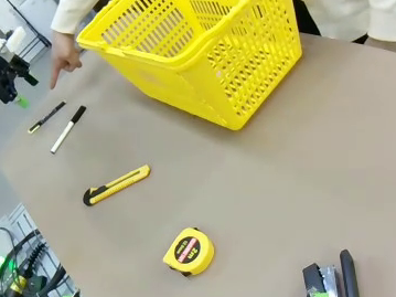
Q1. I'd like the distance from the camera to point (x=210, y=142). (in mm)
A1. Roughly 651 millimetres.

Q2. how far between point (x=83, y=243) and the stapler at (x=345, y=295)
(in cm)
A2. Roughly 44.8 centimetres.

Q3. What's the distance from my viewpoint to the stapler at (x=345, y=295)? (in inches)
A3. Roughly 14.7 inches.

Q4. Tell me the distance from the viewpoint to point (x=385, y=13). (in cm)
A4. Roughly 58.7 centimetres.

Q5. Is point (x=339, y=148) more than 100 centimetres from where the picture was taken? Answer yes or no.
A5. No.

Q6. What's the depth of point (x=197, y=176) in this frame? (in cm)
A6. Roughly 61.8 centimetres.

